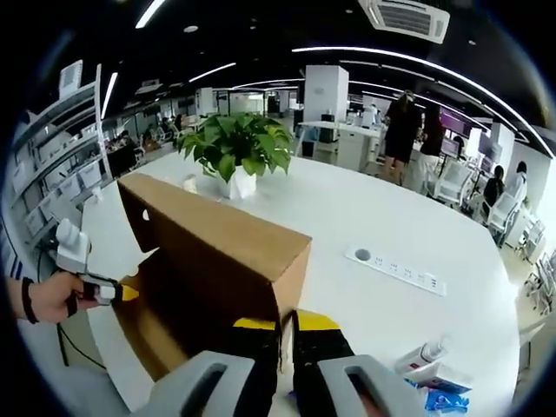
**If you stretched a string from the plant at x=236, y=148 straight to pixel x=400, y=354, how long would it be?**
64 centimeters.

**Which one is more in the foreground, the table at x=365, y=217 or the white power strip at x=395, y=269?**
The white power strip.

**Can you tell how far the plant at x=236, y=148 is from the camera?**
49 centimeters.

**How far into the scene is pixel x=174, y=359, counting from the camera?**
20 centimeters.

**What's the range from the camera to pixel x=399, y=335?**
25 centimeters.

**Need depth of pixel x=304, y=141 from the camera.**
381 centimeters.

